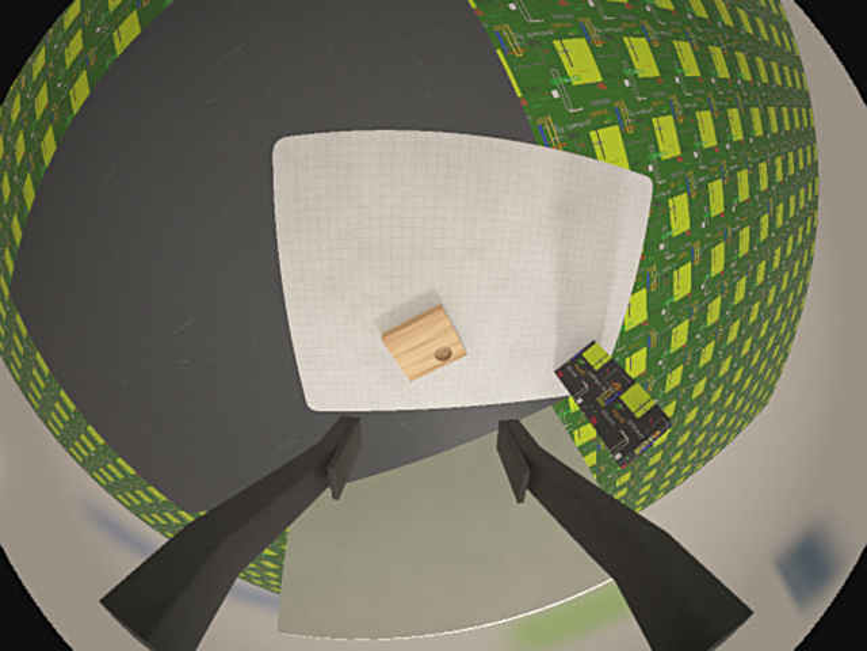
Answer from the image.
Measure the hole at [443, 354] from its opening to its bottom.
0.7cm.
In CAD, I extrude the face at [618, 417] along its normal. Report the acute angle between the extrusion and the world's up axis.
90°.
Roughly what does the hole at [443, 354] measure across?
1.7cm.
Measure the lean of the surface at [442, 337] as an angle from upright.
90°.
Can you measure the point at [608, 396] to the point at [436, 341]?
18.1cm.
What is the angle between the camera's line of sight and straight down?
29°.
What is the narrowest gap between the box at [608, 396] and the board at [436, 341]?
11.7cm.
